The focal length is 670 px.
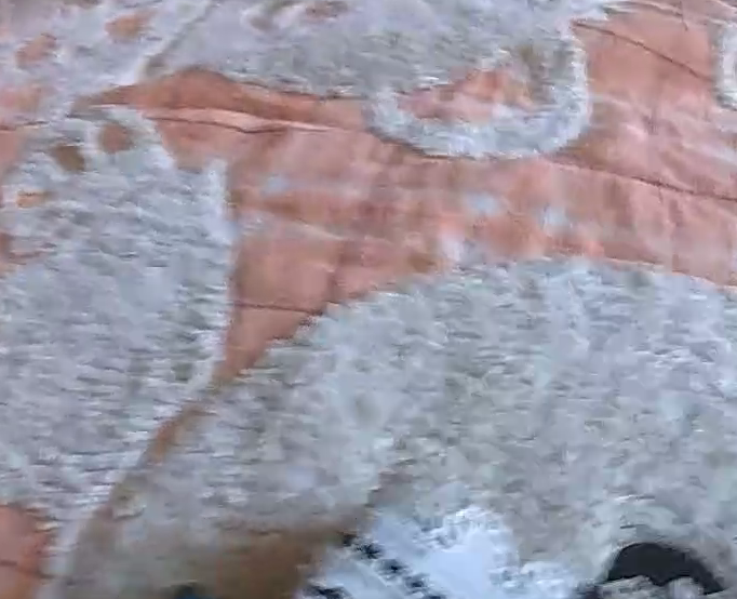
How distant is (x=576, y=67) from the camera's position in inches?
9.11

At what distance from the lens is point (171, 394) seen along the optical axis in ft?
0.482

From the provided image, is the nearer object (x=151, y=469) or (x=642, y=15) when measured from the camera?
(x=151, y=469)

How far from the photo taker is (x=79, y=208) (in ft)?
0.635

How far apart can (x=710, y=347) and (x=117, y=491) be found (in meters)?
0.144

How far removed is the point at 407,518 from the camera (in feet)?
0.406

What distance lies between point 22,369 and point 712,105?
0.811 feet

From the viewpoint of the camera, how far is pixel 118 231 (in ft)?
0.606

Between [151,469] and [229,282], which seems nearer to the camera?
[151,469]

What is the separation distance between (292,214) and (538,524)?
0.106 meters

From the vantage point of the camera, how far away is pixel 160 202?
0.191 metres

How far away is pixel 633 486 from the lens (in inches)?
5.02

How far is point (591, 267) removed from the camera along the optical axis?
0.167m

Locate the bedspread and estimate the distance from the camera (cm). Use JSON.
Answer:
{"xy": [504, 327], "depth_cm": 15.5}

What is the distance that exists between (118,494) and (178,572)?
2.3 cm

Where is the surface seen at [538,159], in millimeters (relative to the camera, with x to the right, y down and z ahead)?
(51, -44, 197)

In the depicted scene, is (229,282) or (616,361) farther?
(229,282)

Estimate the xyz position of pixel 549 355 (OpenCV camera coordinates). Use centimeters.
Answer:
(4.2, 1.2, 15.0)
